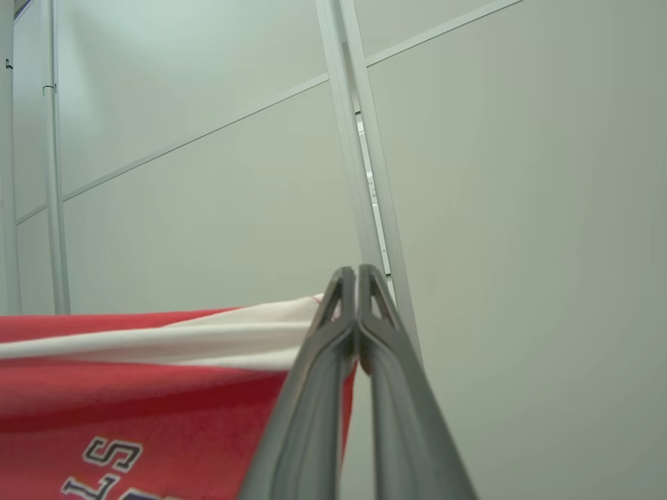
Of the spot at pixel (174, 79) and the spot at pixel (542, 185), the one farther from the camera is the spot at pixel (174, 79).
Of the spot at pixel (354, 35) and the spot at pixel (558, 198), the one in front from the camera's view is the spot at pixel (558, 198).
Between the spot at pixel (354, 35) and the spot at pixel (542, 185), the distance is 416 millimeters.
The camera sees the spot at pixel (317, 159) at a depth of 663 millimeters.
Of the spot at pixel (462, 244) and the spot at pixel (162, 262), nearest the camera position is the spot at pixel (462, 244).
